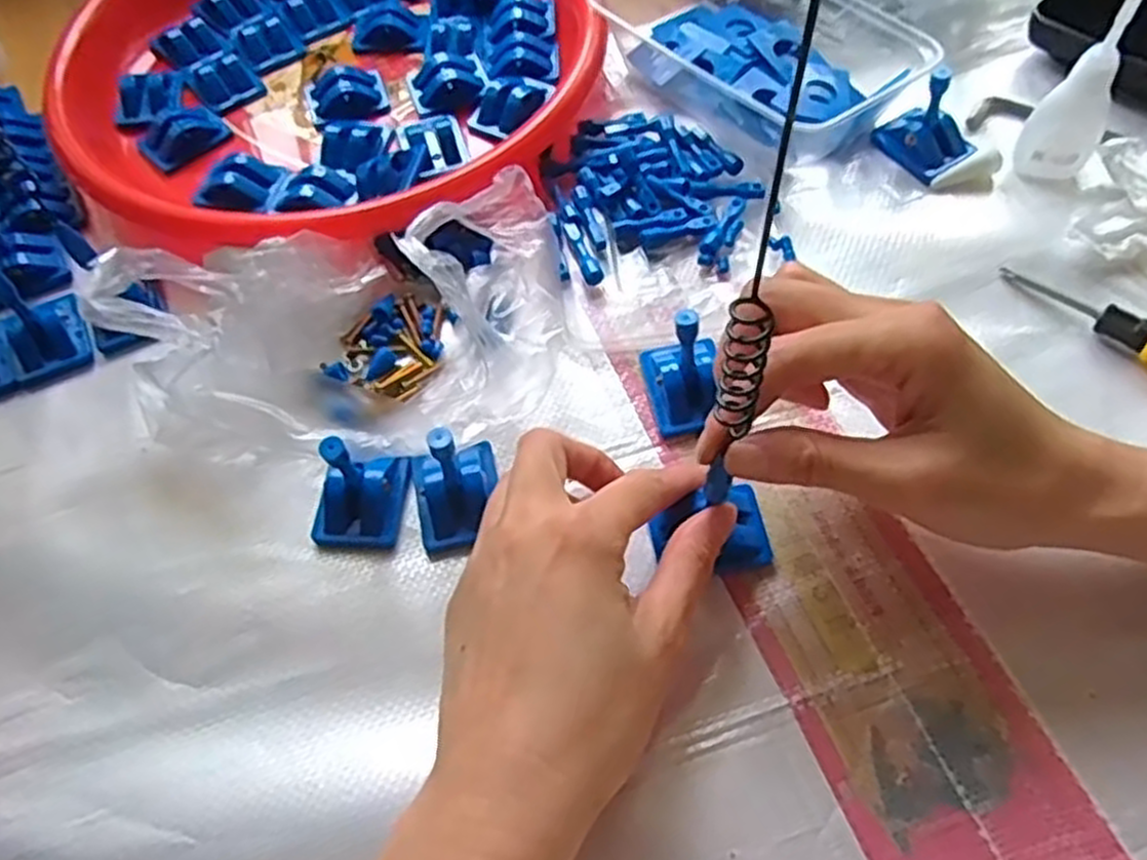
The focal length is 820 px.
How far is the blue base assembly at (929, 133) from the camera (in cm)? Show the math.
Opposite edges: (873, 145), (949, 70)
Real span ≈ 5.3 cm
Span in the image = sqrt((949 - 873)^2 + (145 - 70)^2) = 107 px
Distance = focal length * real span / span in the image = 820 * 5.3 / 107 = 40.6 cm
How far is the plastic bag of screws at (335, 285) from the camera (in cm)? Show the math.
Opposite edges: (81, 309), (547, 212)
Real span ≈ 20.7 cm
Span in the image = sqrt((547 - 81)^2 + (309 - 212)^2) = 476 px
Distance = focal length * real span / span in the image = 820 * 20.7 / 476 = 35.7 cm
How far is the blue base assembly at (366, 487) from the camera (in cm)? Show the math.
Opposite edges: (334, 436), (334, 549)
Real span ≈ 4.4 cm
Span in the image = 549 - 436 = 113 px
Distance = focal length * real span / span in the image = 820 * 4.4 / 113 = 31.9 cm
